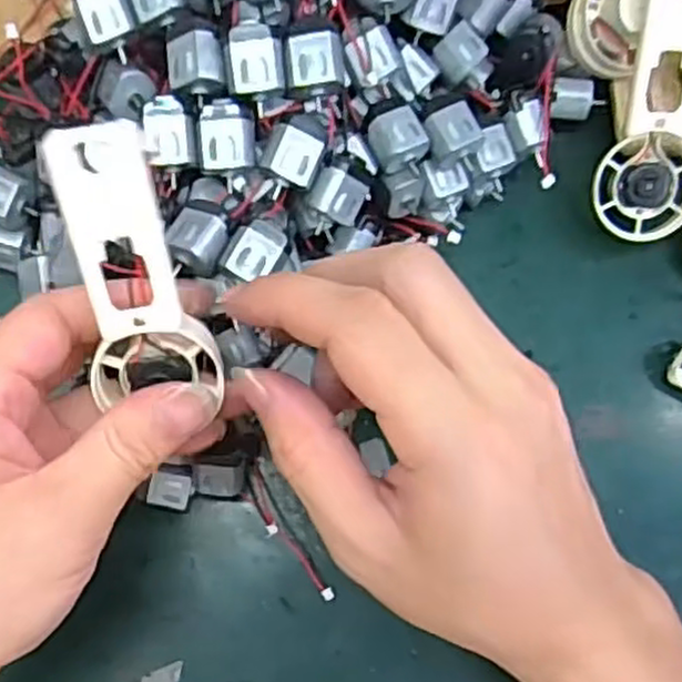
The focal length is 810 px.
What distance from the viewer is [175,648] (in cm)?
30.8

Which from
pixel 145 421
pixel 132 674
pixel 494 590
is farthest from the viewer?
pixel 132 674

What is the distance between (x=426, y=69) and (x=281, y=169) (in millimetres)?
76

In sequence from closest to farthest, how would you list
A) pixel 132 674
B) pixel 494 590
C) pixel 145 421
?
pixel 494 590
pixel 145 421
pixel 132 674

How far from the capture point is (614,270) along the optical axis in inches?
14.06

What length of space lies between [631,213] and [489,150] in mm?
67

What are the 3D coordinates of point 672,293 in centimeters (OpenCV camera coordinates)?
(13.8, -1.7, 35.2)

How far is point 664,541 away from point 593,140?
0.17 meters

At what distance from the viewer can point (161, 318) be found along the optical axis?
234 mm

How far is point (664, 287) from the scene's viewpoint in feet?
1.16

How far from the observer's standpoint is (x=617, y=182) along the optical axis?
34.3 centimetres

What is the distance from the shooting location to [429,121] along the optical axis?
316mm

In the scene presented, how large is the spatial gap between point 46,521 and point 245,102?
0.16m

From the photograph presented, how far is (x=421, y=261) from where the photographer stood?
219 mm

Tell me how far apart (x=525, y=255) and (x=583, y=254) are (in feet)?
0.08

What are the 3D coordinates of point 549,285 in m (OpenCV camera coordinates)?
(0.088, -0.021, 0.357)

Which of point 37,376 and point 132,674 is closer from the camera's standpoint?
point 37,376

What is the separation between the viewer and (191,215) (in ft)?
0.93

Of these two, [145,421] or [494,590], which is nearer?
[494,590]

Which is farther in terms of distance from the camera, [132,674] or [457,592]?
[132,674]

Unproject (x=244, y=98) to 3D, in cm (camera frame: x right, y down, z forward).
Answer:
(-3.3, -7.9, 28.9)

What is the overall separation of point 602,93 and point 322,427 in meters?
0.22

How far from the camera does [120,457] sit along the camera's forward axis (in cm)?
22.7
